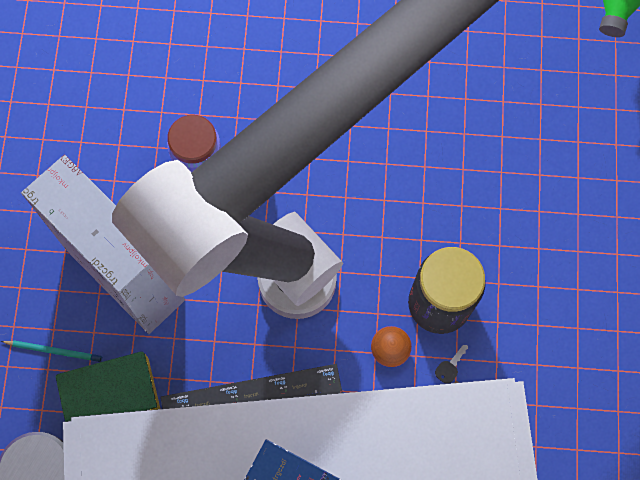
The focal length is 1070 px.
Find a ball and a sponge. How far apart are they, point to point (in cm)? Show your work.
Ball: at (391, 346), depth ≈ 122.7 cm
Sponge: at (108, 387), depth ≈ 121.9 cm
Offset across the image ≈ 32.7 cm
Depth offset = 122.7 − 121.9 = 0.8 cm
Total distance = √(offset across the image² + depth offset²) = √(32.7² + 0.8²) = 32.7 cm
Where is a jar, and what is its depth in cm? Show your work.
Position in the image: (446, 290)
Edge pixels: (416, 275), (476, 305)
Size in the image = √((476 − 416)² + (305 − 275)²) = 67 px
Real size ≈ 7.3 cm
Depth = focal length × real size ÷ size in the image = 1070 × 7.3 ÷ 67 = 116.6 cm
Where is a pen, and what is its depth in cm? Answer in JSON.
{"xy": [54, 350], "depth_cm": 126.1}
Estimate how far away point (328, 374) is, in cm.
117.7
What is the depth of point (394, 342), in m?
1.228
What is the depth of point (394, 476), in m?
0.894
